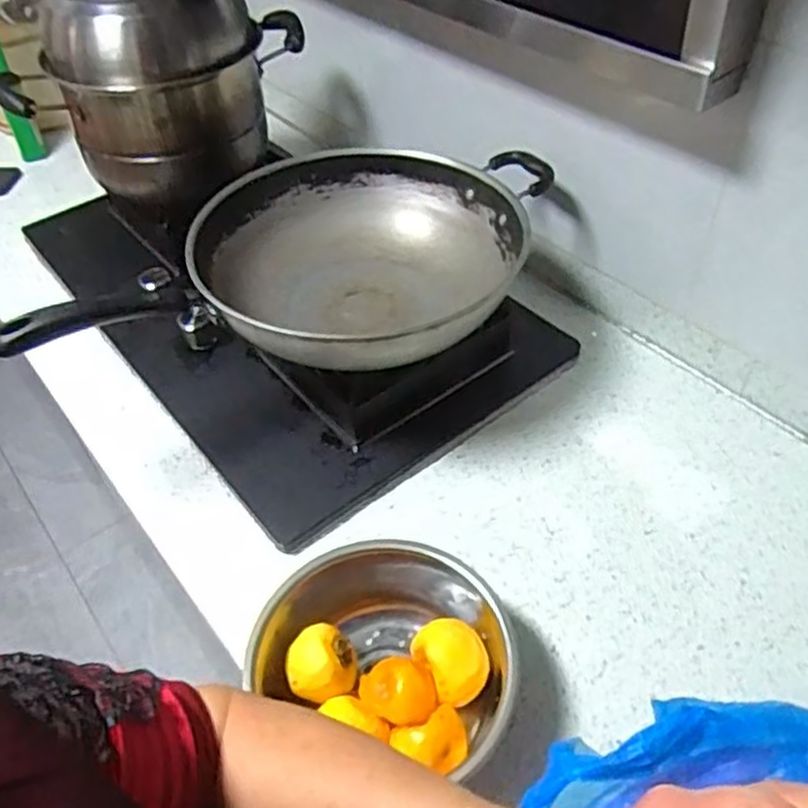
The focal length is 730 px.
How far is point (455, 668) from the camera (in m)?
0.577
